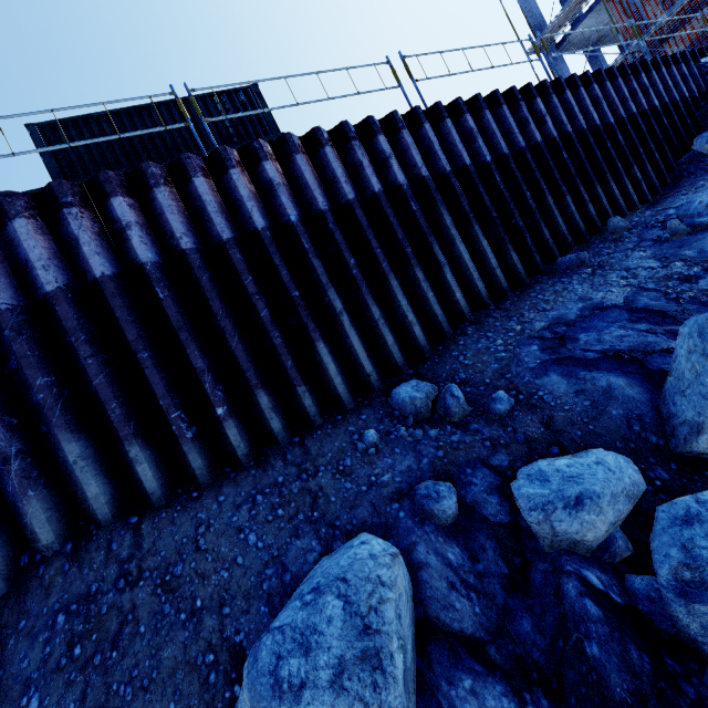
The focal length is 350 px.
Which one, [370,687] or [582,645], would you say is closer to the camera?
[370,687]

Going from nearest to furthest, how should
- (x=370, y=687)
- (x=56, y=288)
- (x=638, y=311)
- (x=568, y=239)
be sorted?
(x=370, y=687)
(x=56, y=288)
(x=638, y=311)
(x=568, y=239)

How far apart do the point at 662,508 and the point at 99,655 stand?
4.48 metres

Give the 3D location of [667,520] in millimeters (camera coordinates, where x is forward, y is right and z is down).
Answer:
(2326, 2061, 1094)

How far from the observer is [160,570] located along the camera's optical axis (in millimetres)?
3387

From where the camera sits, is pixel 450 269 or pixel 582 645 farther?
pixel 450 269

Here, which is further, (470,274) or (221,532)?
(470,274)

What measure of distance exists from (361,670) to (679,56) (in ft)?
49.1

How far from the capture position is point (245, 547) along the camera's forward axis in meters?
3.46

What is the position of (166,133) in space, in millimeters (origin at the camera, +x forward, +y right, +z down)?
(9719, -5148, -6059)

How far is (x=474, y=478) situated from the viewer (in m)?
3.53

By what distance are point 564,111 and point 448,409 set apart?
7.67 meters

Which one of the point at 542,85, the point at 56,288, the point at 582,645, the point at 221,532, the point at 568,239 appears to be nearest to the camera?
the point at 582,645

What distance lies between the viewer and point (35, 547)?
143 inches

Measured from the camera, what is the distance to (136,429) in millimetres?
4047

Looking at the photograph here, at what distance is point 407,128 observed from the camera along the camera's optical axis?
6164 mm

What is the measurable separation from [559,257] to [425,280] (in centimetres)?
304

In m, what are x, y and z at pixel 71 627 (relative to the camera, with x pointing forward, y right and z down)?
(3.13, -2.50, 2.42)

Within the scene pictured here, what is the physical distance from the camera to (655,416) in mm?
3279

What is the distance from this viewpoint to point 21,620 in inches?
129

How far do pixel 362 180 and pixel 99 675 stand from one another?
21.0ft

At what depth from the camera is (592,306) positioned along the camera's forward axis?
5035 mm

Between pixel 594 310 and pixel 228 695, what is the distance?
19.0 feet
